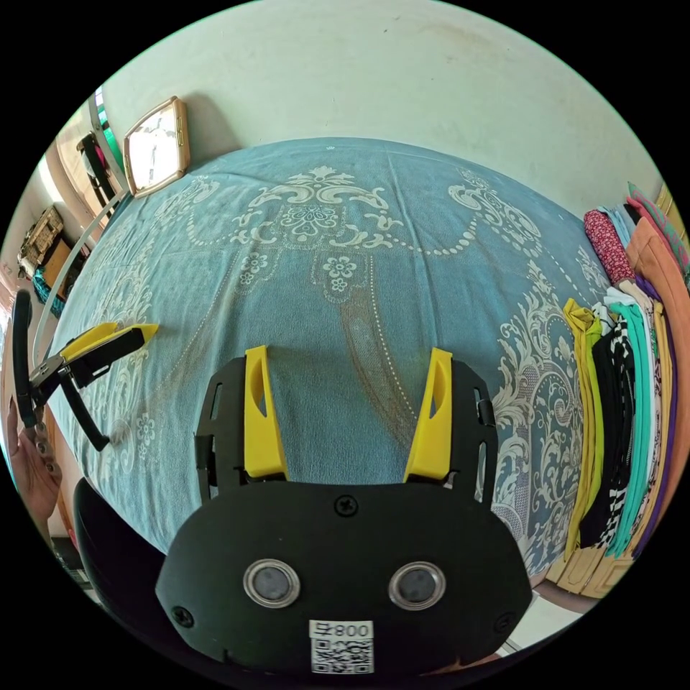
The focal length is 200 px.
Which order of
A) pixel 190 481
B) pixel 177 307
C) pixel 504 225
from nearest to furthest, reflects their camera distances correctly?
pixel 190 481 < pixel 177 307 < pixel 504 225

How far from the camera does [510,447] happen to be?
0.500 feet

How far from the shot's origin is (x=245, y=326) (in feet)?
0.689

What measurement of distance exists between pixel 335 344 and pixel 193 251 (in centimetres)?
30.6

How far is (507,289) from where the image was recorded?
222 millimetres

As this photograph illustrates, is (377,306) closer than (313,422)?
No

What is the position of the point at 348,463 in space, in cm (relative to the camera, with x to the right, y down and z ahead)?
(0.4, 10.0, 16.2)

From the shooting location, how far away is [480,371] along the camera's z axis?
18.6 centimetres

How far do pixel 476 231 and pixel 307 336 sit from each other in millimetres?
332

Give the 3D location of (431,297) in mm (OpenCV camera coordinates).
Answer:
(101, -62, 219)

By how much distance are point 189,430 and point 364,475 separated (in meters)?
0.185

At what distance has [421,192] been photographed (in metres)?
0.305

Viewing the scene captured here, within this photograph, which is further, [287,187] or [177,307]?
[287,187]

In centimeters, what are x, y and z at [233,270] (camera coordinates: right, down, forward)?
(-15.2, -10.9, 24.1)

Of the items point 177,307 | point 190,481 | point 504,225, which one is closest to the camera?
point 190,481

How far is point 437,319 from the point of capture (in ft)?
0.685

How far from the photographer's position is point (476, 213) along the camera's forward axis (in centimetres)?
28.9

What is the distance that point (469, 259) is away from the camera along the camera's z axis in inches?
9.51

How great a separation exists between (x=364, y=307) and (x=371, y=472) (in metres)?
0.164

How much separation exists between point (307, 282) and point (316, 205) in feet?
0.556

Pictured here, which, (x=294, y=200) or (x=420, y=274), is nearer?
(x=420, y=274)

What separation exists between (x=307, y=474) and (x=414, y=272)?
0.251 m

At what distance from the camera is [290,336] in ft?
0.673
